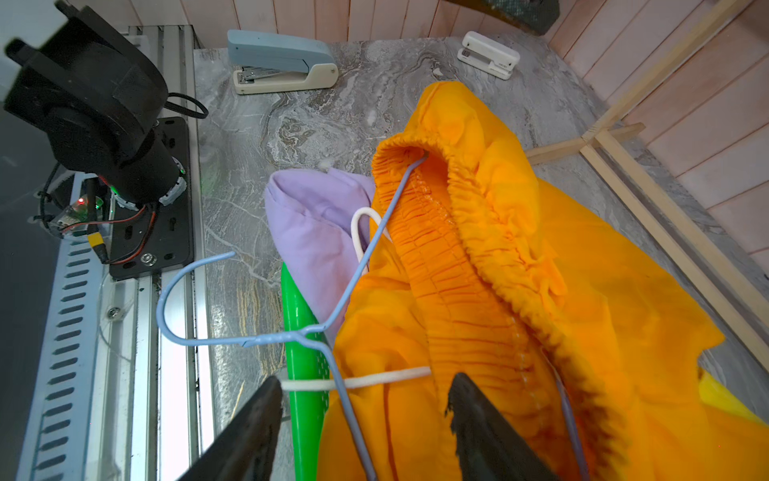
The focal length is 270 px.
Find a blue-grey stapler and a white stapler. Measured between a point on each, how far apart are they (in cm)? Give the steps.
Blue-grey stapler: pixel (283, 63), depth ≈ 37.7 cm
White stapler: pixel (489, 55), depth ≈ 48.7 cm
Gap in the image plane ≈ 34.9 cm
Depth gap = 48.7 - 37.7 = 11.0 cm
Total distance = √(gap in the image plane² + depth gap²) = √(34.9² + 11.0²) = 36.6 cm
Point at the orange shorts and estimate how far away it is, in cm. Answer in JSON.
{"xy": [519, 291], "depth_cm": 14.1}
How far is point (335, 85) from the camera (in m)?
0.430
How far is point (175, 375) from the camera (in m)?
0.234
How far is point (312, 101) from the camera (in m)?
0.406
